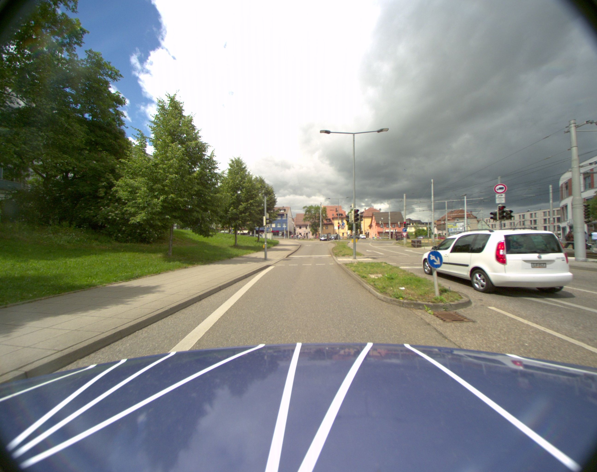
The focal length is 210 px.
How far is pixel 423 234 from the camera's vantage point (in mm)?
79702

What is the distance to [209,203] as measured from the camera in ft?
37.7

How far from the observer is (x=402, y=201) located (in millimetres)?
33448

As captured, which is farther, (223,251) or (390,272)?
(223,251)

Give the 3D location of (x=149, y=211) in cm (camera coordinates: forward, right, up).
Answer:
(985, -706, 126)

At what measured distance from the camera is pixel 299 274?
10.2m

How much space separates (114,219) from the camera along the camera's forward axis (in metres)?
13.6

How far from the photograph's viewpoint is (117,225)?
14090 millimetres

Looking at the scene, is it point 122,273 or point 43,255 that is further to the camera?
point 43,255

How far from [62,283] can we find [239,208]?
14338mm

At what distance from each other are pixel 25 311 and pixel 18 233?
12.1 meters

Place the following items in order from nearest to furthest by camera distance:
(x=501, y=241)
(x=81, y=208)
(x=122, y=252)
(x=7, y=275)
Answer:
1. (x=501, y=241)
2. (x=7, y=275)
3. (x=122, y=252)
4. (x=81, y=208)

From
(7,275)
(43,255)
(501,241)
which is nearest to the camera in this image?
(501,241)

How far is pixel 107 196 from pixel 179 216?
808 cm

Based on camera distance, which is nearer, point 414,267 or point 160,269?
point 160,269

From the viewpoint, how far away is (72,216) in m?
15.4

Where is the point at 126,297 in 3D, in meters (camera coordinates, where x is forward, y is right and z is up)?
(5.50, -4.55, -1.54)

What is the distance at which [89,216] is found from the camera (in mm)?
14413

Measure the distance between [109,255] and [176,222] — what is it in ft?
13.2

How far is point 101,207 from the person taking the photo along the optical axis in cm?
1476

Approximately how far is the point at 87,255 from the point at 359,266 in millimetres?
13753

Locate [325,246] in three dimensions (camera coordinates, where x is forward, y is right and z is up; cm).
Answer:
(3139, 386, -129)

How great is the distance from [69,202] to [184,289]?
1698cm
